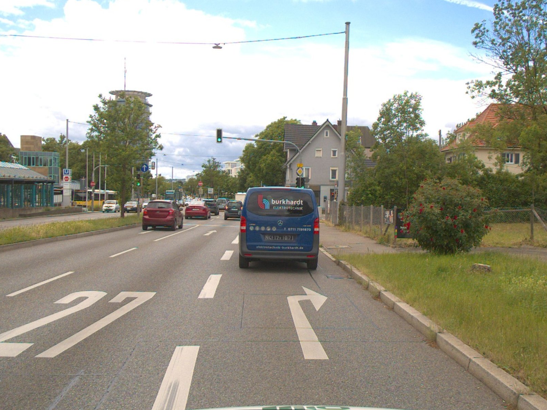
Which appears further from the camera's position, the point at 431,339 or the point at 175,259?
the point at 175,259

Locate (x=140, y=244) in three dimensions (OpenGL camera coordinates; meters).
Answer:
(-4.55, -1.29, -18.93)

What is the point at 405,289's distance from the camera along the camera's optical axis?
892cm

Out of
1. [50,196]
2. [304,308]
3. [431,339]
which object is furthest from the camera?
[50,196]

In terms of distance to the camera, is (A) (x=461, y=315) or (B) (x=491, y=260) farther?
(B) (x=491, y=260)

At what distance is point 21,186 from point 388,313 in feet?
154

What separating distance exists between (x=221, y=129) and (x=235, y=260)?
2524 centimetres

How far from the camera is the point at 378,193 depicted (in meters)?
32.1

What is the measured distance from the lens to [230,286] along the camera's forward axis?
1018cm

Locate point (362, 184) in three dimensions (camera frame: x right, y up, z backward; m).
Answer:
(5.23, 1.16, -32.43)

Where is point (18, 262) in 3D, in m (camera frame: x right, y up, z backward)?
(-5.92, -1.28, -12.89)

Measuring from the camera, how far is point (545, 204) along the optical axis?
107 ft

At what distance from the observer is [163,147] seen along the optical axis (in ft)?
109

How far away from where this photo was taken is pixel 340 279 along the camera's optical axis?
1137cm

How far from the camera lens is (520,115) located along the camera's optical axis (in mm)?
39921

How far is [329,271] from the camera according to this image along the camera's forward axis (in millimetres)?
12632

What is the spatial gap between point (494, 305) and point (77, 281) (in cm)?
730

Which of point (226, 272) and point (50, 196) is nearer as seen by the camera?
point (226, 272)

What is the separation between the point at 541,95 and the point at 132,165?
25.1m

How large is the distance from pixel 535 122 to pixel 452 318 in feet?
106

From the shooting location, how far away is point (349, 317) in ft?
24.8

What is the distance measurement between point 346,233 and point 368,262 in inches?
521

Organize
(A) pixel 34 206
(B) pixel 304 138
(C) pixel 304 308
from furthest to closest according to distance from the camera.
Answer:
1. (B) pixel 304 138
2. (A) pixel 34 206
3. (C) pixel 304 308
